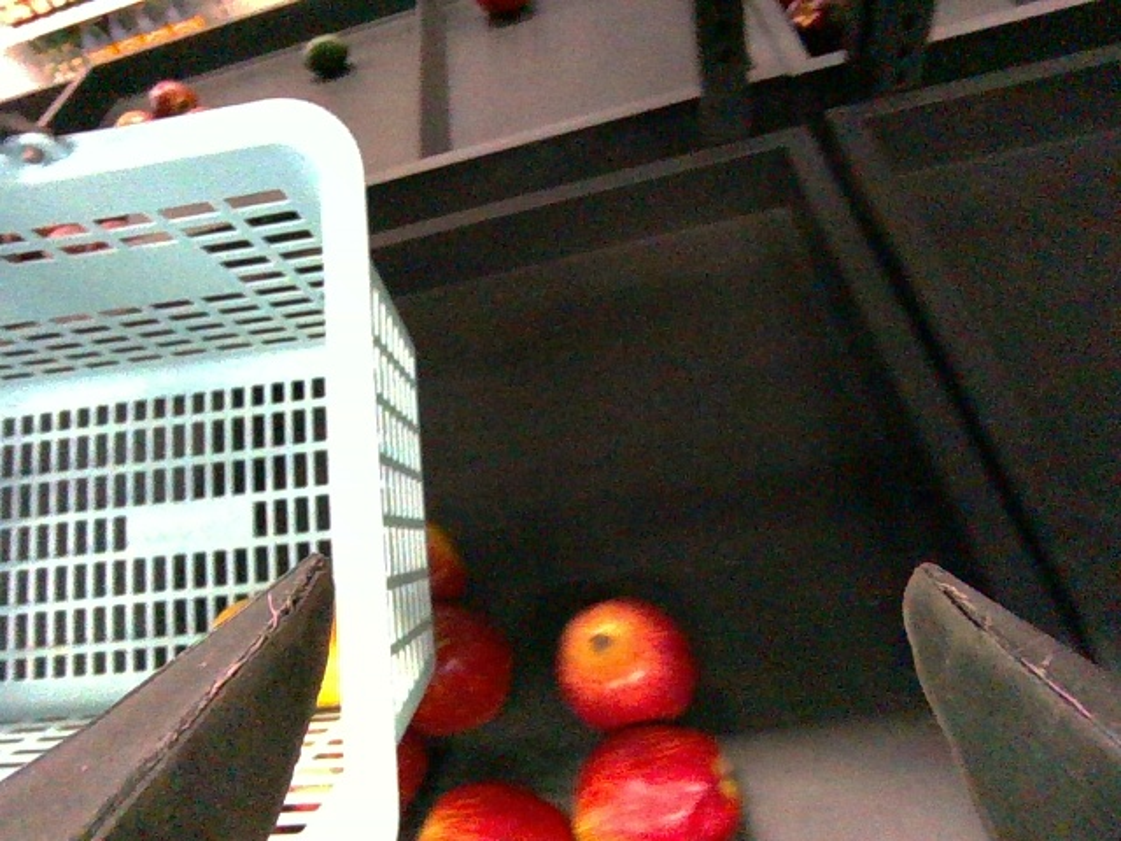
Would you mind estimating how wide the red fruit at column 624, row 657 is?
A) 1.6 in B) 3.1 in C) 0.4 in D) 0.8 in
B) 3.1 in
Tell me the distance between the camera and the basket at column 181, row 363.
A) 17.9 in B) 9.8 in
A) 17.9 in
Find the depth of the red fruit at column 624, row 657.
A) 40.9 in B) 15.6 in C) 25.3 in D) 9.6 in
B) 15.6 in
